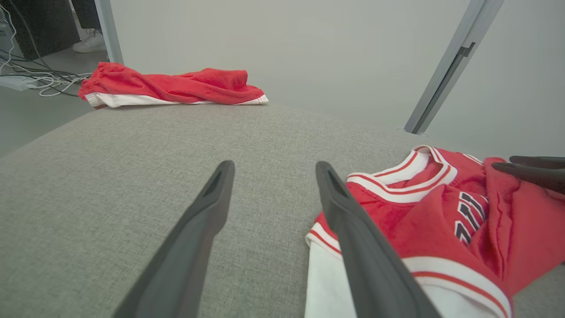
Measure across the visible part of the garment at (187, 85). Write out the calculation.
Physical size ≈ 25.8 cm
Edge pixels: (81, 85), (247, 85)
Size in pixels = 247 − 81 = 166 px
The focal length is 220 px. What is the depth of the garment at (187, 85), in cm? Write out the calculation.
Distance = focal length × physical size ÷ size in pixels = 220 × 25.8 ÷ 166 = 34.2 cm
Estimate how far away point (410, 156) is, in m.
0.285
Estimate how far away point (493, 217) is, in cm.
17.5
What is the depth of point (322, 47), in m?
0.595
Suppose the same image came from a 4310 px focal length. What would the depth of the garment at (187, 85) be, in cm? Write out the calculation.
Distance = focal length × physical size ÷ size in pixels = 4310 × 25.8 ÷ 166 = 669.9 cm
